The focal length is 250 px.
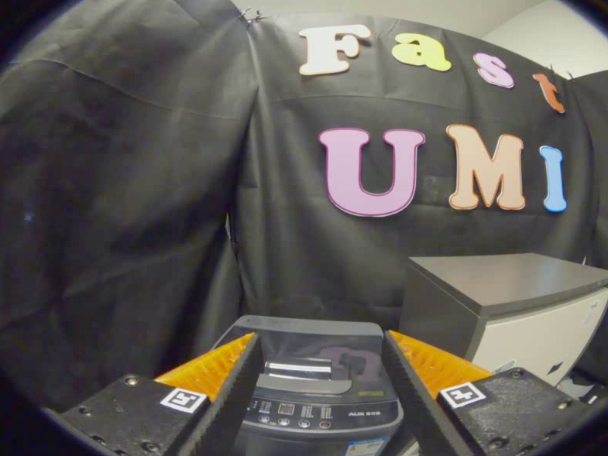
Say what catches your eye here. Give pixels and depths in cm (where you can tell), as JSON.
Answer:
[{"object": "low cabinet", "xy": [507, 284], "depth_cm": 25.4}, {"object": "small grey top-loading washing machine", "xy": [321, 439]}]

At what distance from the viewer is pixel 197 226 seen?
21.44 inches

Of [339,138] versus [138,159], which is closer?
[138,159]

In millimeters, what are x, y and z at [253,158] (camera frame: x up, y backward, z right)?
(229, -697, -148)

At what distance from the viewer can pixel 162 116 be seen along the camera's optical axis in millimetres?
402

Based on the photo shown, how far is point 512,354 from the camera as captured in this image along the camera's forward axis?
7.82 inches

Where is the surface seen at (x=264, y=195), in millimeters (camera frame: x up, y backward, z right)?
(108, -725, -115)

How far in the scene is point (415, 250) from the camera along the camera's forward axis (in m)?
0.696

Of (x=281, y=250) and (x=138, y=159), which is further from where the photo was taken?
(x=281, y=250)

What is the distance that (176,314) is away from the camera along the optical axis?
0.456 metres

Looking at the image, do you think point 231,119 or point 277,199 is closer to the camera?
point 231,119

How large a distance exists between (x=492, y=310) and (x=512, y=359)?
0.119 metres

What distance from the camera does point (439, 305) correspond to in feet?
1.028

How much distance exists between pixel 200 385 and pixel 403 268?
2.346ft

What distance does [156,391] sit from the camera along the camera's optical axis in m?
0.061

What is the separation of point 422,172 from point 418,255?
0.931 ft

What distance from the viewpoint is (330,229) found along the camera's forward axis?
74.0 cm

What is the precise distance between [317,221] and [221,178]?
307 mm
